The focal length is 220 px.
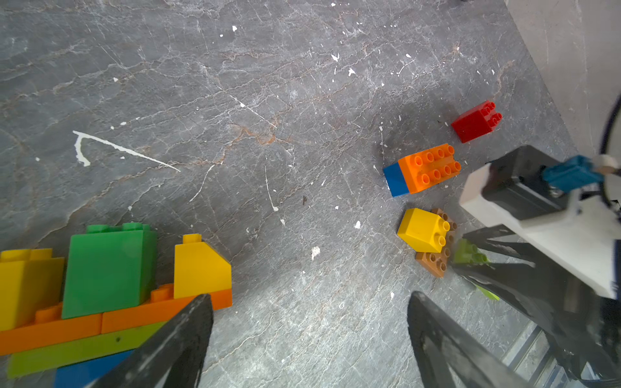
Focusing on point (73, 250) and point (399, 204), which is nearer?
point (73, 250)

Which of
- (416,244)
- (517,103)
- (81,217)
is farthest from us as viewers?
(517,103)

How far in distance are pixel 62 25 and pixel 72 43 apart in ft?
0.047

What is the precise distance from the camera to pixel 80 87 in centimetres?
15.4

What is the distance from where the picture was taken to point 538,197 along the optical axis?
12.3 centimetres

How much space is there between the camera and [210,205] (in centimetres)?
16.9

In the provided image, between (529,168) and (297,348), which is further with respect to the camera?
(297,348)

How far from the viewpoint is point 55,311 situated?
108 millimetres

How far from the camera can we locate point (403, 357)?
20.1 cm

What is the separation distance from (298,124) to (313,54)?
0.277 ft

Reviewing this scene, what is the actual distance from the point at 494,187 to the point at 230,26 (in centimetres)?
25.2

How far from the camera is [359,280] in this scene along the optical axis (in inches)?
7.95

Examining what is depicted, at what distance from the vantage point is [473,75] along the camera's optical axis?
35.7 cm

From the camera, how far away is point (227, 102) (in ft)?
0.629

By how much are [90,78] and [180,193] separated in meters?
0.101

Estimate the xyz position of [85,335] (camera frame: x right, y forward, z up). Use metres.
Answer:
(-0.110, 0.107, -0.069)

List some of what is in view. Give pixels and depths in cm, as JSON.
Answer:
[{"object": "red brick", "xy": [477, 121], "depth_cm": 27.8}]

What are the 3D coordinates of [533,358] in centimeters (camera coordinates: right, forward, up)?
(27.1, 26.2, -19.6)
